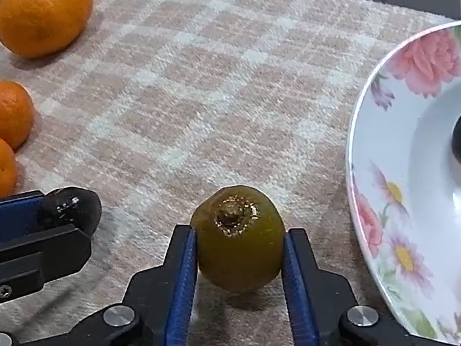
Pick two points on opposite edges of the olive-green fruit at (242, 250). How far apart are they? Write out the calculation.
True size: about 3.4 cm
Endpoints: (229, 186), (251, 292)
Size in the image = sqrt((251 - 229)^2 + (292 - 186)^2) = 108 px
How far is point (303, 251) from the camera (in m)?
0.106
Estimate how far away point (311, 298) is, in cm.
8.7
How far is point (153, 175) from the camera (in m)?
0.177
